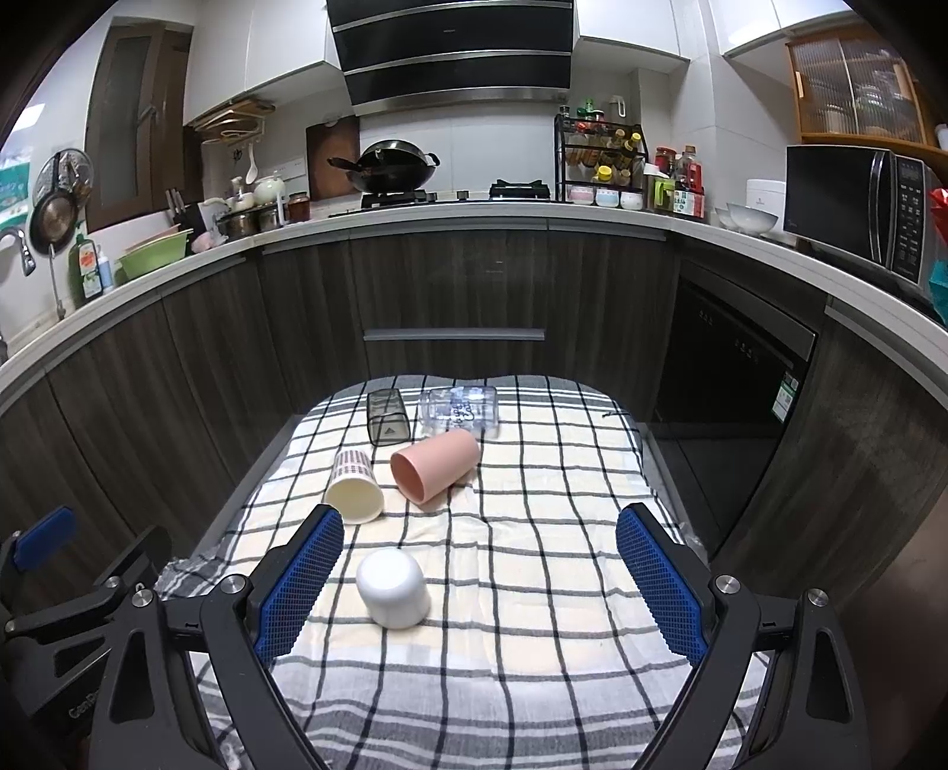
depth check: the small white cup seen at (393, 587) vs the patterned cream cup seen at (354, 486), which is farther
Use a full sentence.
Depth comparison of the small white cup seen at (393, 587) and the patterned cream cup seen at (354, 486): the farther is the patterned cream cup.
How long is the pink plastic cup seen at (436, 465) please? Use a full sentence.
Lengthwise, the pink plastic cup seen at (436, 465) comes in at around 12.4 cm.
Is the pink plastic cup seen at (436, 465) nearer the camera than the black-and-white checked cloth seen at (534, 569), or is it the reverse? Use a full sentence.
Measured from the camera, the closer of the pink plastic cup seen at (436, 465) and the black-and-white checked cloth seen at (534, 569) is the black-and-white checked cloth.
open gripper how much for the pink plastic cup seen at (436, 465)? Use a full sentence.
Edge to edge, the pink plastic cup seen at (436, 465) spans 6.9 cm.
